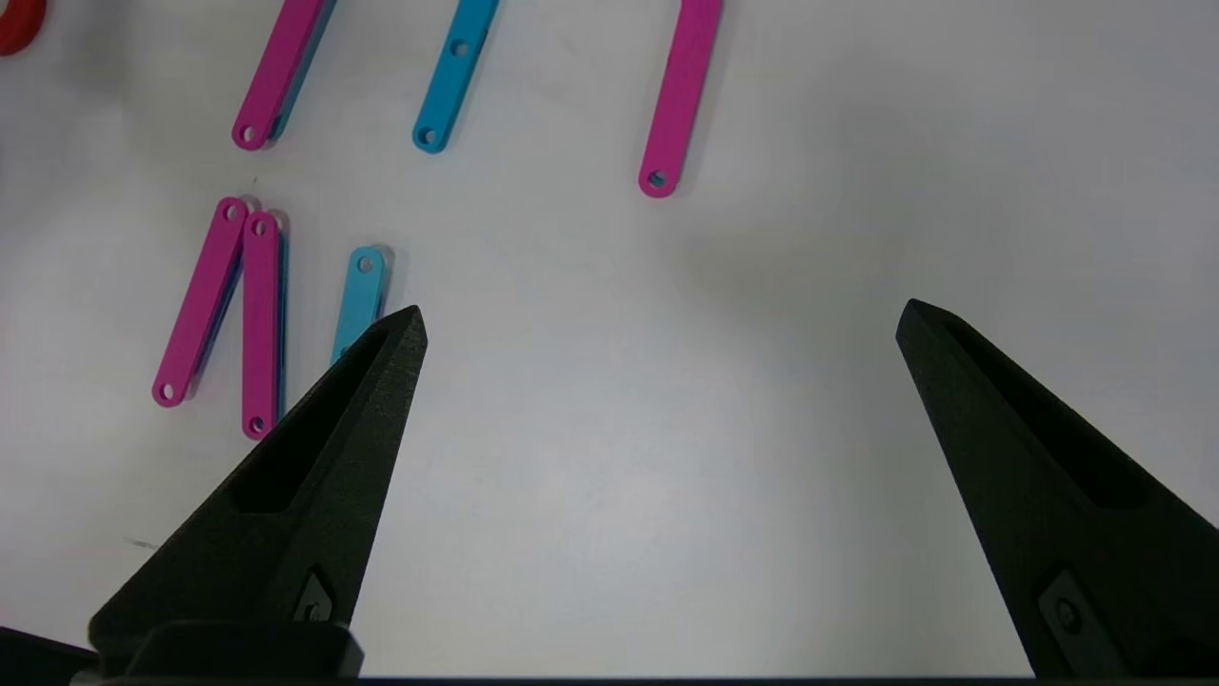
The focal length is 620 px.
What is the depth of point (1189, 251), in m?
0.28
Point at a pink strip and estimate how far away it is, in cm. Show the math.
Location: (222, 244)
Edges: (166, 406), (239, 199)
Size in pixels = √((239 − 166)² + (406 − 199)²) = 219 px
Real size ≈ 13.1 cm
Distance = focal length × real size / size in pixels = 620 × 13.1 / 219 = 37.1 cm
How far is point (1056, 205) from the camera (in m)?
0.29
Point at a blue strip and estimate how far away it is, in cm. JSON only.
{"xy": [450, 60], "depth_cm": 33.1}
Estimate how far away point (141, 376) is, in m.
0.38
